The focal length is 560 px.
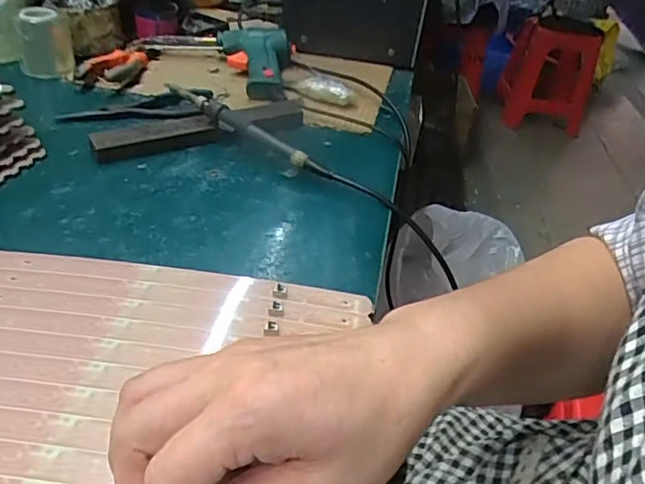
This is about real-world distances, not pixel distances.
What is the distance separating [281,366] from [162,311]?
15.6 centimetres

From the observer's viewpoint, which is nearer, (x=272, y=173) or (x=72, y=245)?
(x=72, y=245)

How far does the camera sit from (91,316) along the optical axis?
331 millimetres

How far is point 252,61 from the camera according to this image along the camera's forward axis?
656 mm

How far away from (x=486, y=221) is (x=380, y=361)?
65.2 centimetres

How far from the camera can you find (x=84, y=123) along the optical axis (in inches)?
22.09

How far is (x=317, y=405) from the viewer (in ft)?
0.646

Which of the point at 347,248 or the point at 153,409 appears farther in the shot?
the point at 347,248

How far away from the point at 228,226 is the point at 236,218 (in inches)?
0.49

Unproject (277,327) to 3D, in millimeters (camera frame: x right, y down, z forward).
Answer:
(-27, 51, 330)

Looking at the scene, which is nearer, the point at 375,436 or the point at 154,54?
the point at 375,436

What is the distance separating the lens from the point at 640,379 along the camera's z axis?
21.2 centimetres

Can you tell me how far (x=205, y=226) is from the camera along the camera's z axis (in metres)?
0.432

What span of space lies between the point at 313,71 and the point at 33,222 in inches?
15.61

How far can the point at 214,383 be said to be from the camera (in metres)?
0.210

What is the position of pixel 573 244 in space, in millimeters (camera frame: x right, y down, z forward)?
(163, 2, 362)

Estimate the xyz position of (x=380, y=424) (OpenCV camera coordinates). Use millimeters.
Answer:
(21, 67, 205)

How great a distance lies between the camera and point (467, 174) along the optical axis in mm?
2226

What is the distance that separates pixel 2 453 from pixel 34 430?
16 millimetres

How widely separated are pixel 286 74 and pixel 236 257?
37.5 centimetres

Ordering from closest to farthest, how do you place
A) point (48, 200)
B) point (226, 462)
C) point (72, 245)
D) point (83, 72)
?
point (226, 462) < point (72, 245) < point (48, 200) < point (83, 72)

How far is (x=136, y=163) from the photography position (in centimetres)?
50.0

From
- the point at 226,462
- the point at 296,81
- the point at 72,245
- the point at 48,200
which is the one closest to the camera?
the point at 226,462
